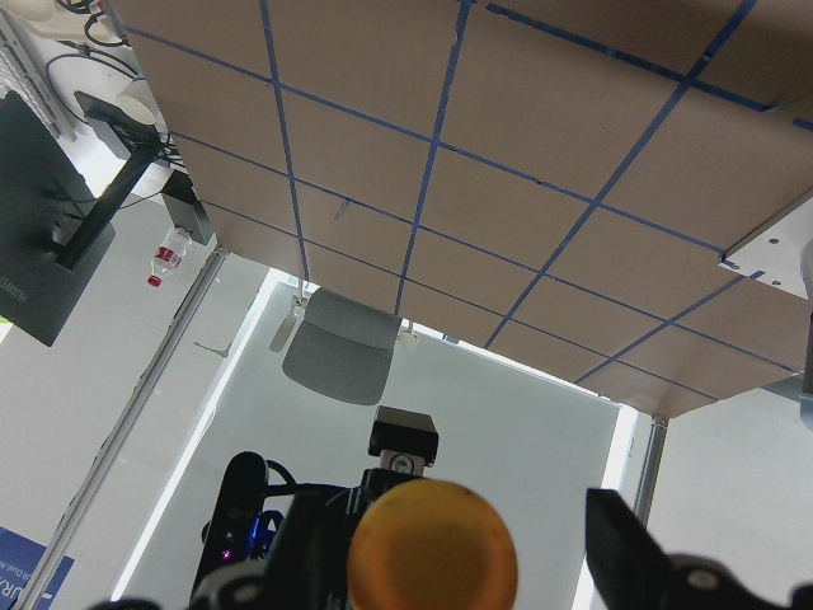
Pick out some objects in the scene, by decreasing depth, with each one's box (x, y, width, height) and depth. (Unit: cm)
1. gray chair: [282, 288, 119, 117]; 242.4 cm
2. plastic bottle: [147, 226, 45, 61]; 148.8 cm
3. black monitor: [0, 92, 114, 254]; 114.7 cm

